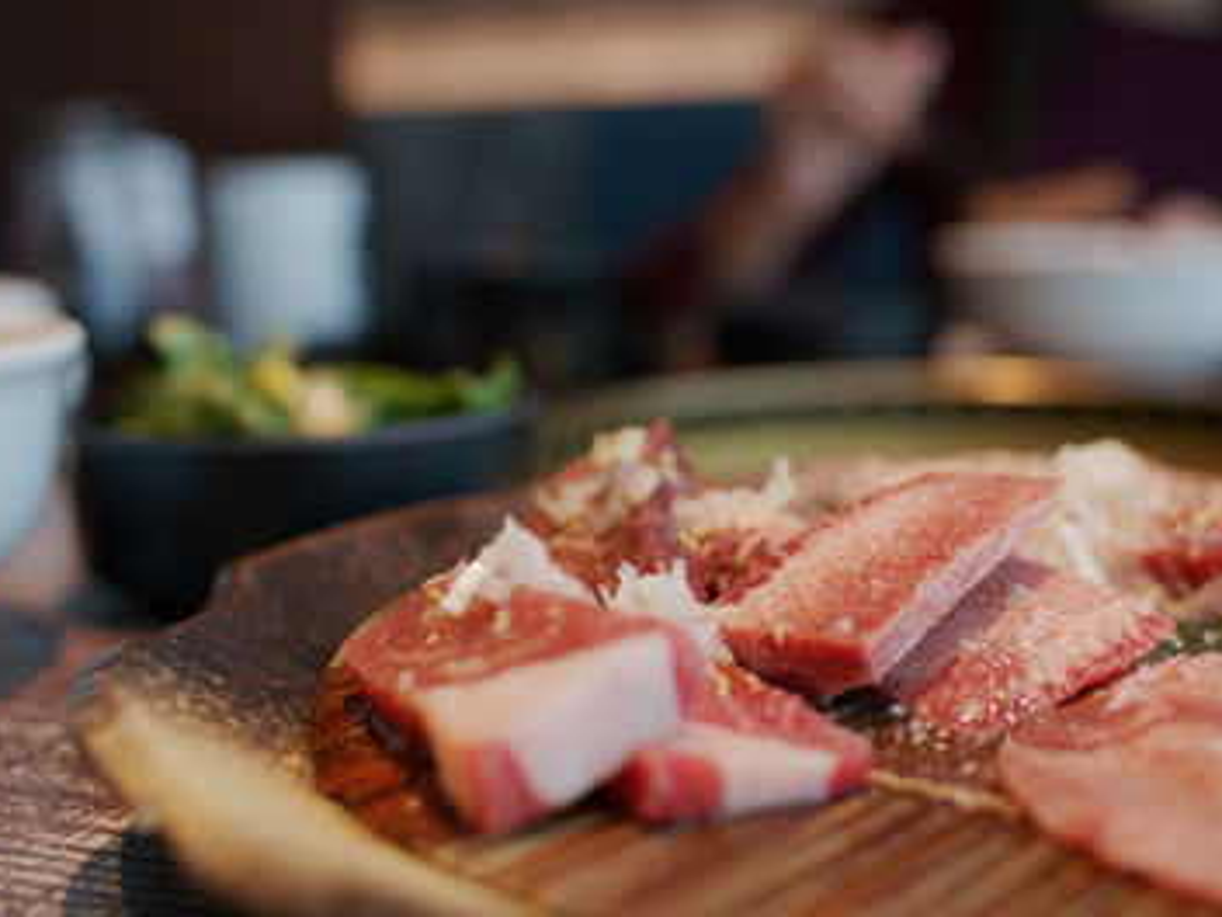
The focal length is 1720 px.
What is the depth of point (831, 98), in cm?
90.6
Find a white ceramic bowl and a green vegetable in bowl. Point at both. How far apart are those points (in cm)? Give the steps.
White ceramic bowl: at (1123, 290), depth: about 62.9 cm
Green vegetable in bowl: at (289, 390), depth: about 41.4 cm
Gap in the image plane: about 25.5 cm
Depth gap = 62.9 - 41.4 = 21.5 cm
Straight-line distance = sqrt(gap in the image plane^2 + depth gap^2) = sqrt(25.5^2 + 21.5^2) = 33.4 cm
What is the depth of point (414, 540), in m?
0.357
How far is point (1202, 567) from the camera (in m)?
0.335
